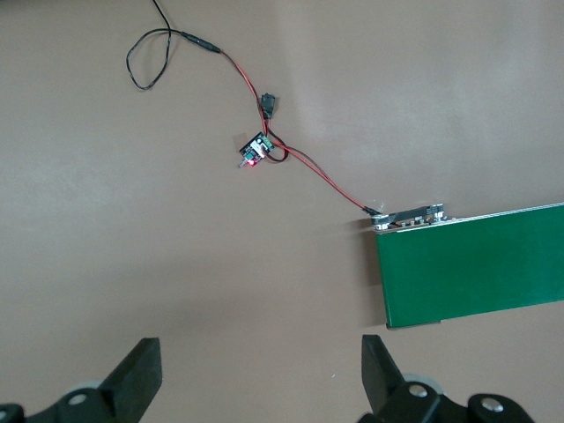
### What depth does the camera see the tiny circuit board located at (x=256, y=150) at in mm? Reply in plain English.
Maybe 560mm.

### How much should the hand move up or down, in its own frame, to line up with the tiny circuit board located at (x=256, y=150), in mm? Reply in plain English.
Move 134mm up.

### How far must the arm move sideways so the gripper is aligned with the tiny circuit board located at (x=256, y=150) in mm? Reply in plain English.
Around 38mm left.

